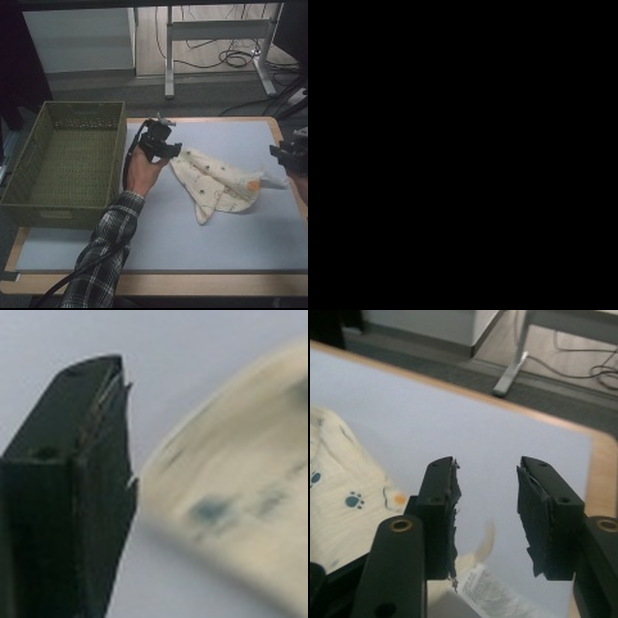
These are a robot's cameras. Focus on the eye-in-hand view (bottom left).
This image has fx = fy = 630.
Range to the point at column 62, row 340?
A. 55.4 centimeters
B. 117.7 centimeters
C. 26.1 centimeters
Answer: C.
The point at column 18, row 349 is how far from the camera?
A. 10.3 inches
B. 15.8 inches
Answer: A.
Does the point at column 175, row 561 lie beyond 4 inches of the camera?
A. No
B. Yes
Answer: B.
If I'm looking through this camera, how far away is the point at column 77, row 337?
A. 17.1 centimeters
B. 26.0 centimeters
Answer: B.
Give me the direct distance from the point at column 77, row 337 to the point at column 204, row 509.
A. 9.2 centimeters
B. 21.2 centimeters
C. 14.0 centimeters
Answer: A.
